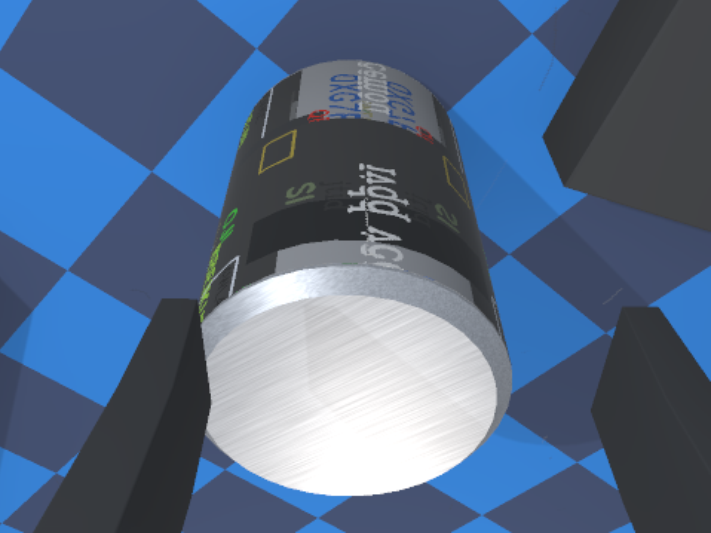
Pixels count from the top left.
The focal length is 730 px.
How far must I push the gripper forward so the fingertips line up with the point at column 95, row 380 in centimetres? Answer: 14
State the lateral offset of the point at column 699, row 36 with respect to the gripper tips. (Unit: centimetres) Count right as positive. Answer: +8
How far from the camera would you say the can is in centimetres? Answer: 14
How far ahead of the fingertips is the point at column 699, row 36, measured along the gripper's pointing direction in centimetres? Answer: 10
am i left of the point at column 95, row 380 Answer: no
